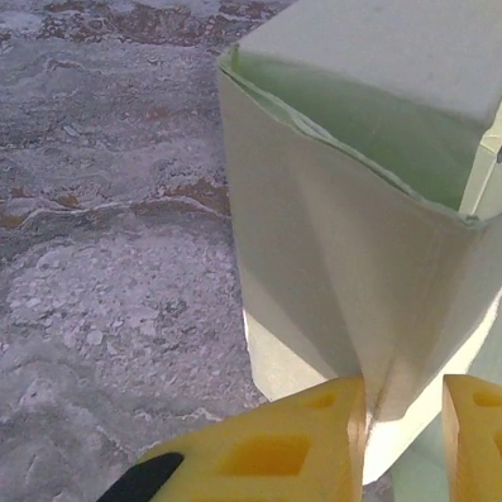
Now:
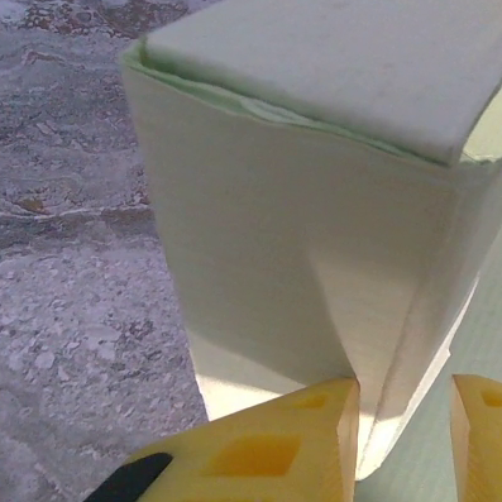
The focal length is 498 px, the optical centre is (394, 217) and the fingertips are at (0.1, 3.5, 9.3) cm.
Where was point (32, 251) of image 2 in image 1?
[72, 242]
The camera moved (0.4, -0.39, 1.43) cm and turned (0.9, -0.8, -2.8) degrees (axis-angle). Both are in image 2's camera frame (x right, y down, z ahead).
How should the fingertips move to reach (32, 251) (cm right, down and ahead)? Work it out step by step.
Match in image 1: (72, 242)
Lens distortion: small
With the camera's turn undone = (72, 242) rotated by (-0.9, 0.8, 2.8) degrees = (81, 234)
Disparity in x = 81 - 32 = 49 px
Pixels from centre = 81 - 394 = -313 px
Depth = (focal length * move right - pixels from centre * move ahead) / disparity = (498 * 0.4 - (-313) * 1.43) / 49 = (199.2 - (-447.59)) / 49 = 646.79 / 49 = 13.2 cm
Right of the camera = (x - centre x) * depth / focal length = (32 - 394) * 13.2 / 498 = -9.6 cm
Down from the camera = (y - centre y) * depth / focal length = (251 - 217) * 13.2 / 498 = 0.9 cm
Offset = (right, down, depth) - fingertips = (-9.6, 0.9, 13.2) - (0.1, 3.5, 9.3) = (-9.7, -2.6, 3.9) cm
Would the fingertips close on that exact spot? no
